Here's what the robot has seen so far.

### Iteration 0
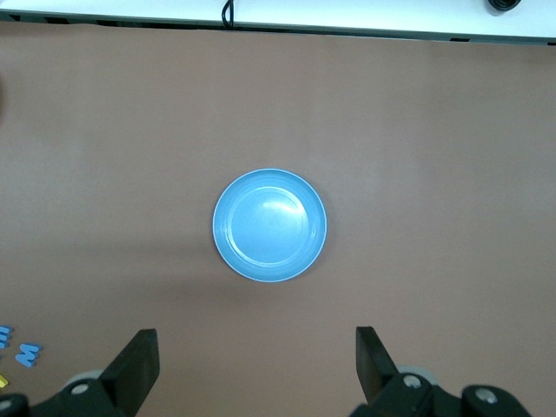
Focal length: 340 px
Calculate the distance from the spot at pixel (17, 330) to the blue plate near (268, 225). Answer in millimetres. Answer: 490mm
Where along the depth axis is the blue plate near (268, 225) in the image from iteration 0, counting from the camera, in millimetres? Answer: 602mm

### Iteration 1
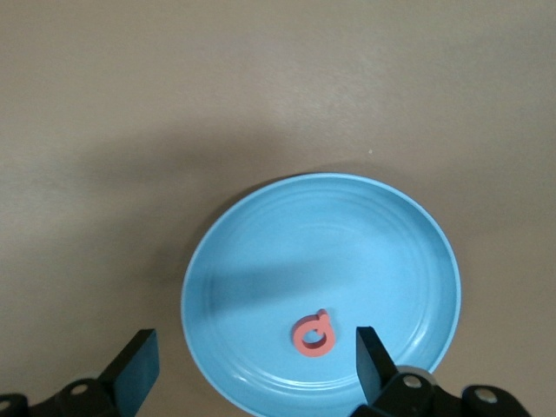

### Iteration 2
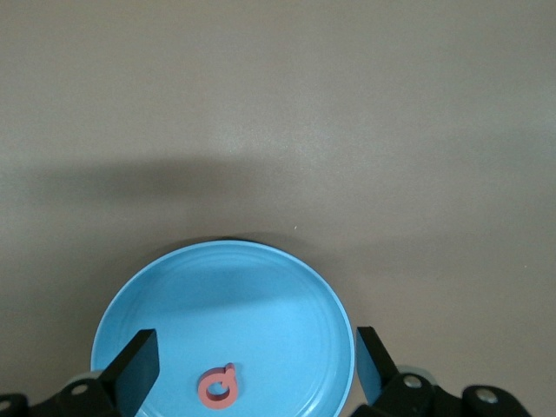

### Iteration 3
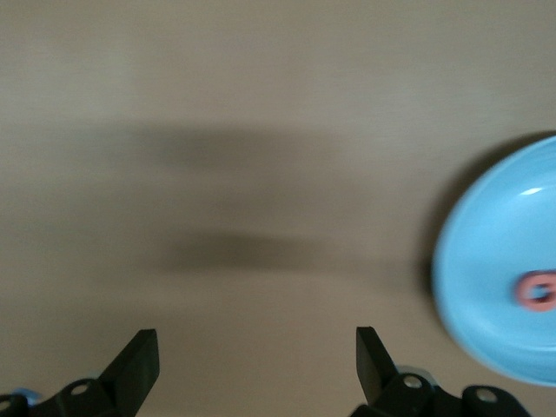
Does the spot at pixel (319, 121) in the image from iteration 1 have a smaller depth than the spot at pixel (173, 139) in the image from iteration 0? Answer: yes

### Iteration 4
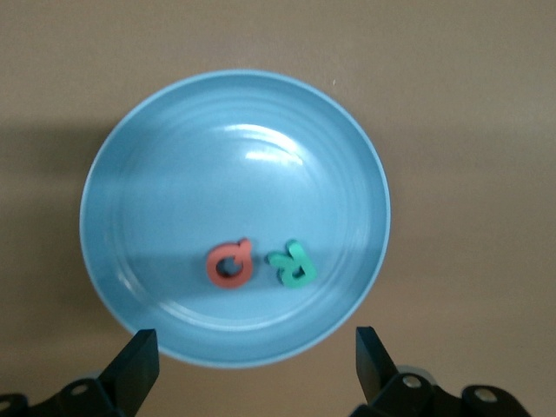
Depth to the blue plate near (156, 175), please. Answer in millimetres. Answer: 213mm
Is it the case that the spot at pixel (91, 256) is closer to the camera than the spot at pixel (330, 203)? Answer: yes

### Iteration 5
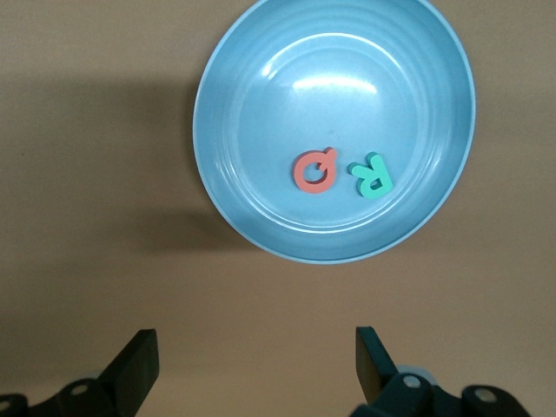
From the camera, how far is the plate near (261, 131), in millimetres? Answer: 244mm
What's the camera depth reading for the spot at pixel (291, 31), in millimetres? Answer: 219mm
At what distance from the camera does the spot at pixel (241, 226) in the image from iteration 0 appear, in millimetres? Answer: 600mm
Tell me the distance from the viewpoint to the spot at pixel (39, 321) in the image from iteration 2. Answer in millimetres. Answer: 256mm
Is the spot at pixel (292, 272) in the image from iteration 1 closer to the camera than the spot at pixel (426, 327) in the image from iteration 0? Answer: yes
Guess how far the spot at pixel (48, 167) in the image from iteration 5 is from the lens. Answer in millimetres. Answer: 245mm
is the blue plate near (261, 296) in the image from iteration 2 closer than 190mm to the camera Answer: no
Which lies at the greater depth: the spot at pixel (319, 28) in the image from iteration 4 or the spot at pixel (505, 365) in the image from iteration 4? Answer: the spot at pixel (505, 365) in the image from iteration 4
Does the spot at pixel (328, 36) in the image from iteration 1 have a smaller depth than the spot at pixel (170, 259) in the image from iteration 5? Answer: yes
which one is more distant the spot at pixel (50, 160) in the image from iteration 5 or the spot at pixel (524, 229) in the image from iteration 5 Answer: the spot at pixel (524, 229) in the image from iteration 5
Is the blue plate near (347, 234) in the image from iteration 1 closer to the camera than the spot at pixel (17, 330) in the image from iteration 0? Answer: yes
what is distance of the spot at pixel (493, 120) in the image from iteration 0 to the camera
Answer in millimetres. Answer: 611mm
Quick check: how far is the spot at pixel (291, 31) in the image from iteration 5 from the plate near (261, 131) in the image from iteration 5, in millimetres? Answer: 68mm
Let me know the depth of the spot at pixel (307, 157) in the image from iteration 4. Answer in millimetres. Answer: 229mm
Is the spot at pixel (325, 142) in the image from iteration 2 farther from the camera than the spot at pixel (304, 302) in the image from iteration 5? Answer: no
